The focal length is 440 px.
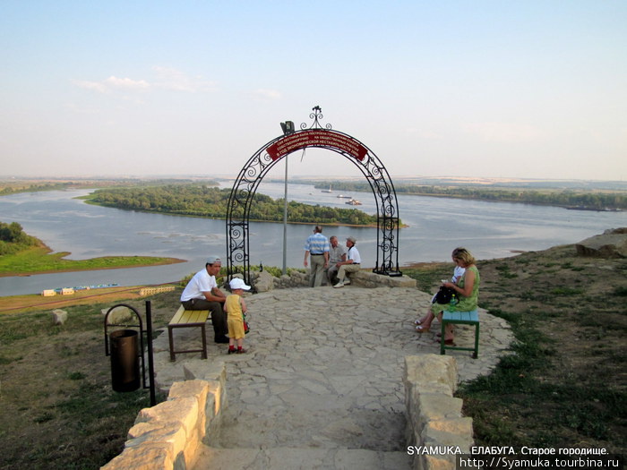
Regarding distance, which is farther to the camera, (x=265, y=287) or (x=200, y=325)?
(x=265, y=287)

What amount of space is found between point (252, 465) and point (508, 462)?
1584 millimetres

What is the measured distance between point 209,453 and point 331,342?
284 cm

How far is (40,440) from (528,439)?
12.7 ft

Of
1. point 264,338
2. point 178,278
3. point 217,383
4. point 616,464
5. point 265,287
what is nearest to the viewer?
point 616,464

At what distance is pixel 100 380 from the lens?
5.04m

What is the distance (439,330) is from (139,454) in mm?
4491

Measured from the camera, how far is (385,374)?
14.7 feet

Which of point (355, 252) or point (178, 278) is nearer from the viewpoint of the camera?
point (355, 252)

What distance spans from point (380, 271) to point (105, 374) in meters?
5.96

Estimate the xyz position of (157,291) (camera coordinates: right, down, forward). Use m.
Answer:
(-7.08, 2.56, 19.72)

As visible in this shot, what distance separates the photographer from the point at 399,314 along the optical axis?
667 cm

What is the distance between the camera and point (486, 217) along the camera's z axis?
6562cm

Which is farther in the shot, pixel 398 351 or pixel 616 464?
pixel 398 351

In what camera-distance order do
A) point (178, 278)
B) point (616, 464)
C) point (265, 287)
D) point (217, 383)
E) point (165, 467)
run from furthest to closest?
point (178, 278), point (265, 287), point (217, 383), point (616, 464), point (165, 467)

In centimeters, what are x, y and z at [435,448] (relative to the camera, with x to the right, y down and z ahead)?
(61, 106, 216)

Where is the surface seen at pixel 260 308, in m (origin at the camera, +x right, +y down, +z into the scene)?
(-0.87, 1.20, 7.10)

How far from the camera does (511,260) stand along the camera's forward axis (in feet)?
36.7

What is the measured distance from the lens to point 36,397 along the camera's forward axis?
4711 mm

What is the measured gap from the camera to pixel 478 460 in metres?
2.68

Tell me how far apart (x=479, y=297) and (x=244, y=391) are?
5.21 metres

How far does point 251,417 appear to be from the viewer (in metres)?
3.59

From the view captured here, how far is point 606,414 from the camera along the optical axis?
3209 mm
